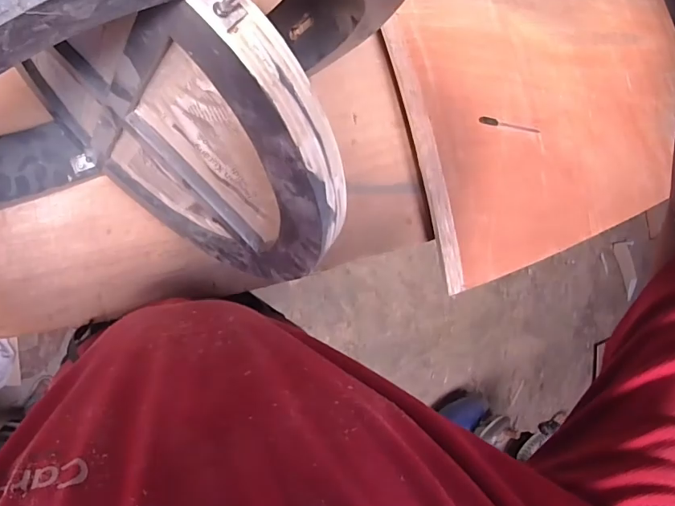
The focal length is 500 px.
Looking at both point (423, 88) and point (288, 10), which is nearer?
point (288, 10)

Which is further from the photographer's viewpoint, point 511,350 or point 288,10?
point 511,350

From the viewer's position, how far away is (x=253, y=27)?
21.8 cm

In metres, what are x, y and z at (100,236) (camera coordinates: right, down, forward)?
(-0.301, -0.017, 0.581)

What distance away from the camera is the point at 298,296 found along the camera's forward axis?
1.548 meters

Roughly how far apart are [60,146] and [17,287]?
0.630 ft

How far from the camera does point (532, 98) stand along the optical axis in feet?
2.798

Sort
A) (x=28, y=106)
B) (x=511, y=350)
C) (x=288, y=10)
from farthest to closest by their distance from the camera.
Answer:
(x=511, y=350) > (x=28, y=106) > (x=288, y=10)

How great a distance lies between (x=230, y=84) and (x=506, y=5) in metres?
0.832

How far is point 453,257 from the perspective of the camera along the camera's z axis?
29.35 inches

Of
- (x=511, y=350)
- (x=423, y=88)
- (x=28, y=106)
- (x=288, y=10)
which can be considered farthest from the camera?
(x=511, y=350)

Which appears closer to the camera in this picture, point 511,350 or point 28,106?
point 28,106

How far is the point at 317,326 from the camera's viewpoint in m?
1.585

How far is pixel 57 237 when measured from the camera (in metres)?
0.556

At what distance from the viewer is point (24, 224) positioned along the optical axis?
53.4 cm

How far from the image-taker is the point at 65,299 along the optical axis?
0.559 metres

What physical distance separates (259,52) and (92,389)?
23.6 cm

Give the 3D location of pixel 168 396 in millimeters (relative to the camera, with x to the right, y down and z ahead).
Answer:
(-97, 90, 280)

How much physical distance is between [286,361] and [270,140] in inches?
5.99

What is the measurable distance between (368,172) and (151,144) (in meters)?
0.425

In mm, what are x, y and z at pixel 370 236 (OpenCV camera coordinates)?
(50, -24, 751)

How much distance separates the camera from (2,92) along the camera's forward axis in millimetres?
527

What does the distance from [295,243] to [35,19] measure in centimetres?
23.7
